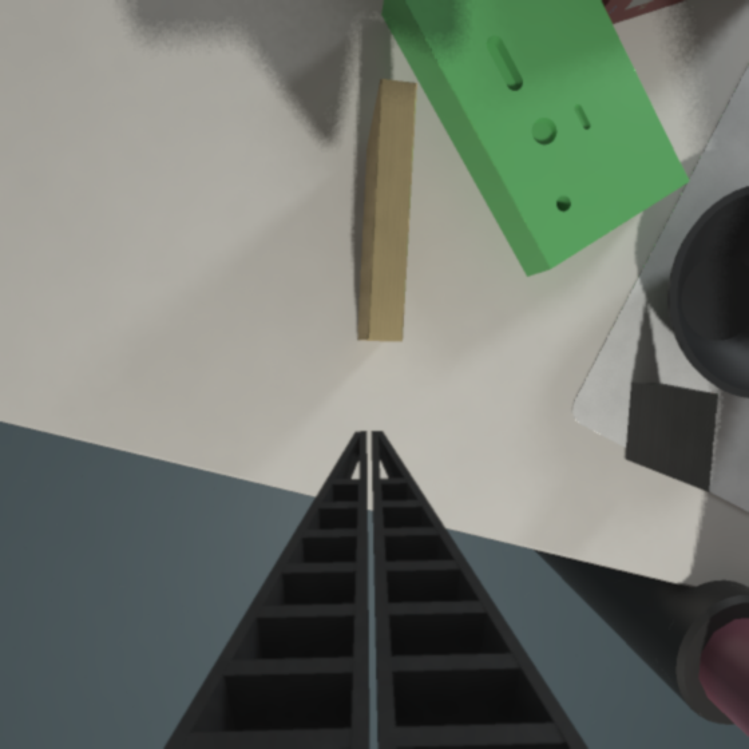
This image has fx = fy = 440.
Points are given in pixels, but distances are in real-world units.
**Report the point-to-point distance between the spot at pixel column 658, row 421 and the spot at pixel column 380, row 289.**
Approx. 18.9 cm.

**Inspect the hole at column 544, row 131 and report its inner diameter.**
Approx. 1.4 cm.

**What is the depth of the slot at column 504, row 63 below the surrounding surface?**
Approx. 0.7 cm.

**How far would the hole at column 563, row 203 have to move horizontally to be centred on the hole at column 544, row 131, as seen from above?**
Approx. 4.0 cm.

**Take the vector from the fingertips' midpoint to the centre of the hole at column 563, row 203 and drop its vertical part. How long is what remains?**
Approx. 15.7 cm.

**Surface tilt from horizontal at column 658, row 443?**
Approx. 90°.

